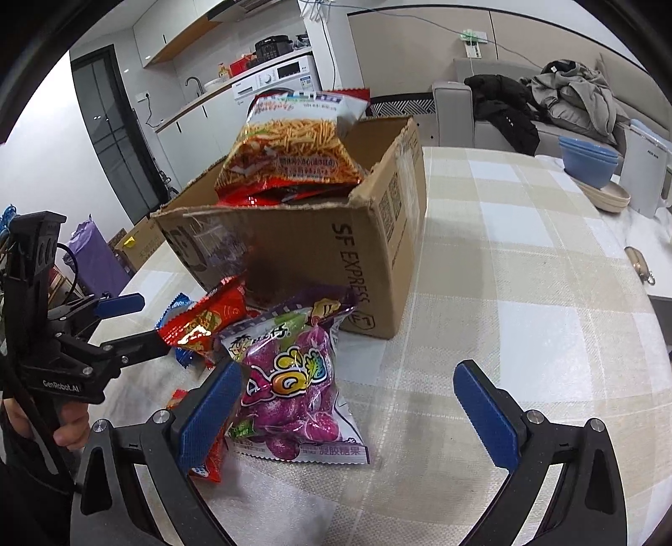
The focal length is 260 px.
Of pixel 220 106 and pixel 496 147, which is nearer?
pixel 496 147

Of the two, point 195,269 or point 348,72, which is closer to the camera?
point 195,269

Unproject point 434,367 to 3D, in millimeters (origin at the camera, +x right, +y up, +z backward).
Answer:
(59, -51, -164)

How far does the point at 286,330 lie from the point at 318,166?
0.099 meters

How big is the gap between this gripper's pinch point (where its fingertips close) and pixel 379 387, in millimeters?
48

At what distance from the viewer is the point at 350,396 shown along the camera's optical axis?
0.163 meters

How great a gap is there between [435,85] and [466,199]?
4.415 feet

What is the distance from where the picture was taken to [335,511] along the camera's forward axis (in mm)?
111

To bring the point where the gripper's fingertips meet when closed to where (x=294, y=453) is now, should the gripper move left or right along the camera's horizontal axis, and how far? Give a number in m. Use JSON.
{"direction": "left", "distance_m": 0.034}

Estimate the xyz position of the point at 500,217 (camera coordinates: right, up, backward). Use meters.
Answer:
(0.180, 0.088, -0.259)

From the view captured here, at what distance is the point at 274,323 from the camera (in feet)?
0.535

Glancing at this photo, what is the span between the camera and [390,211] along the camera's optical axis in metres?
0.135

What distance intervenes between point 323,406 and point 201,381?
13.2cm

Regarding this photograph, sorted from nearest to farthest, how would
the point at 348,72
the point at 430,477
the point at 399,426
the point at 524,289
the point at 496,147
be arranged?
the point at 430,477
the point at 399,426
the point at 524,289
the point at 496,147
the point at 348,72

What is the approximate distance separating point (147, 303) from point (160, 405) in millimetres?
196

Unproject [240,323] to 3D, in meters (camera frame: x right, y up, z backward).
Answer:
(-0.073, -0.021, -0.164)

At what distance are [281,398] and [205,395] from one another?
0.069 metres

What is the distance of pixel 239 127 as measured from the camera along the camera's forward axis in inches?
67.83

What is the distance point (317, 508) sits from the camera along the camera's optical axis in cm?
11.4

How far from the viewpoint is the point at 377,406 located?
15.5cm

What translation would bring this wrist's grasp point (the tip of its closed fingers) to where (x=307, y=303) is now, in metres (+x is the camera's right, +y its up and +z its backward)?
(-0.028, 0.029, -0.037)

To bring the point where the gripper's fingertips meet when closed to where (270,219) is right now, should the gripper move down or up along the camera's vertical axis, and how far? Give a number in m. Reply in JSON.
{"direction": "up", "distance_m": 0.075}

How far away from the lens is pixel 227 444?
0.491ft

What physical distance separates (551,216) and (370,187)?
0.948ft

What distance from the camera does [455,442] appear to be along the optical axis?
0.417ft

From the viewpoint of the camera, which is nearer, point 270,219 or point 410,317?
point 270,219

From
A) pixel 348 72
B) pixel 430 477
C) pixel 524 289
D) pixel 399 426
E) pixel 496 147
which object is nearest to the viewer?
pixel 430 477
